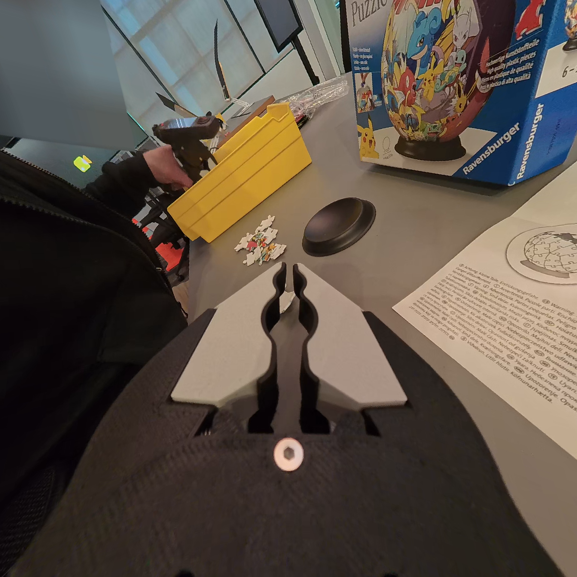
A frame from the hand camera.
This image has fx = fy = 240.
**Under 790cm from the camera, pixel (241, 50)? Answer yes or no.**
yes

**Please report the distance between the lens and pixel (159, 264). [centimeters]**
42.3cm

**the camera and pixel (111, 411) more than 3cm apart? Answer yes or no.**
yes

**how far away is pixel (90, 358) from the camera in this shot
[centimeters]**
22.6cm

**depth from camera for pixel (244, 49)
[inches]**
155.2in

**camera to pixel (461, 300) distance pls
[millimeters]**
154mm

